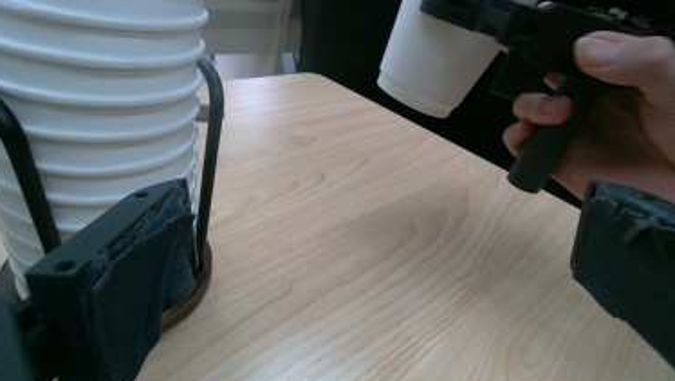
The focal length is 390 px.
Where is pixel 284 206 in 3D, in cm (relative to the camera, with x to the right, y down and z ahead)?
(-4.3, 1.3, 32.4)

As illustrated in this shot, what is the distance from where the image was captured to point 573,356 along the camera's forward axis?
0.25 meters

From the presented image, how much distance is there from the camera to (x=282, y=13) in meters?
1.84

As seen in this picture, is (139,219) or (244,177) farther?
(244,177)

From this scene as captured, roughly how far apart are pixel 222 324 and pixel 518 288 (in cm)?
21.5

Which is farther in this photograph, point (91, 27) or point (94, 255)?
point (91, 27)

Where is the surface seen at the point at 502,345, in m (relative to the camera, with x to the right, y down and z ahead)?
(0.104, 0.098, 0.245)

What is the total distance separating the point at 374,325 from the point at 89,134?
18.1 centimetres

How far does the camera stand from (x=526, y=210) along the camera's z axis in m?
0.40

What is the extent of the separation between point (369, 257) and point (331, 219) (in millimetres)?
50

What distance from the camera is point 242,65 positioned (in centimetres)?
216.5

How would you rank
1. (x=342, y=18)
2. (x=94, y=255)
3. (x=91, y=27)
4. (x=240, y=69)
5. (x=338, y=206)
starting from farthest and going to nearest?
(x=240, y=69), (x=342, y=18), (x=338, y=206), (x=91, y=27), (x=94, y=255)

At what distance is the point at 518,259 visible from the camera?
32.5cm

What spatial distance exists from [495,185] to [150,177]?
0.37 meters

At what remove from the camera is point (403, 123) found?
53.8 cm

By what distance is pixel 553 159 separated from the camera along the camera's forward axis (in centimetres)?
24.6

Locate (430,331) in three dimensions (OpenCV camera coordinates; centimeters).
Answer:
(5.8, 8.8, 24.4)

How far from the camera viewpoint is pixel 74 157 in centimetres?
14.6

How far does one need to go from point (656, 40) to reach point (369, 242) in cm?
20.9

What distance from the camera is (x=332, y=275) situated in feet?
0.88

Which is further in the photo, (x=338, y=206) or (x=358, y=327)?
(x=338, y=206)

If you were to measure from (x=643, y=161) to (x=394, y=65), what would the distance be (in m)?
0.16

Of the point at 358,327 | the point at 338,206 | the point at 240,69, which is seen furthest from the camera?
the point at 240,69
